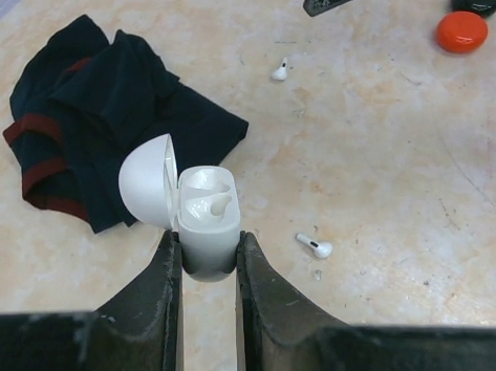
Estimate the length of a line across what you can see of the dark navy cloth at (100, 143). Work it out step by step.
Physical size ≈ 19.0 cm
Endpoints: (49, 208), (163, 66)
Size in pixels = √((163 − 49)² + (208 − 66)²) = 182 px
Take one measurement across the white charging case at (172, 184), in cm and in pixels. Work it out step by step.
Physical size ≈ 4.6 cm
Endpoints: (138, 147), (235, 250)
Size in pixels = √((235 − 138)² + (250 − 147)²) = 141 px
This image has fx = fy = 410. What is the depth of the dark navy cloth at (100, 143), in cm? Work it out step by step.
Depth = focal length × physical size ÷ size in pixels = 410 × 19.0 ÷ 182 = 42.8 cm
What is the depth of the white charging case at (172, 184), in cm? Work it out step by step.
Depth = focal length × physical size ÷ size in pixels = 410 × 4.6 ÷ 141 = 13.4 cm
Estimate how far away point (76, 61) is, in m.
0.425
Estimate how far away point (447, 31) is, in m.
0.428
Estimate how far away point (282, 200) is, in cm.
39.3
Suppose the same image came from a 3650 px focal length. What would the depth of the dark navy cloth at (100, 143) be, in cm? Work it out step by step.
Depth = focal length × physical size ÷ size in pixels = 3650 × 19.0 ÷ 182 = 381.0 cm
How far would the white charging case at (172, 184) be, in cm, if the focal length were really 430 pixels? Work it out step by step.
Depth = focal length × physical size ÷ size in pixels = 430 × 4.6 ÷ 141 = 14.0 cm
